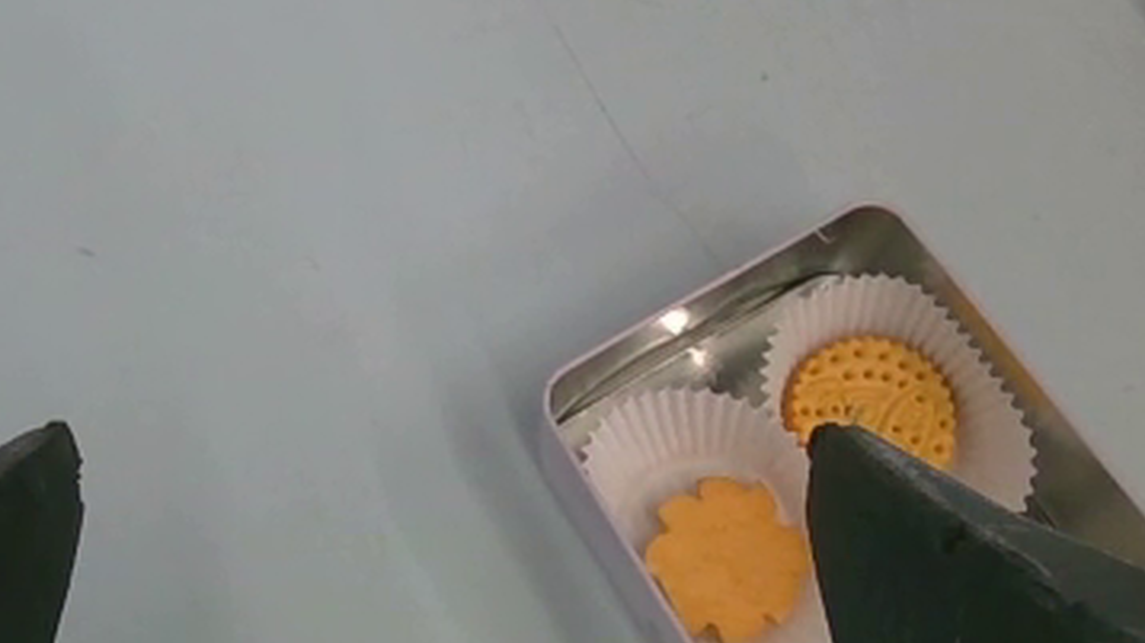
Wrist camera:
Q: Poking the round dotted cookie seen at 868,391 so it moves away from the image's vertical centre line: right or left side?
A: left
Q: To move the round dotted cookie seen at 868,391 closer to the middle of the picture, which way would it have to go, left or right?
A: left
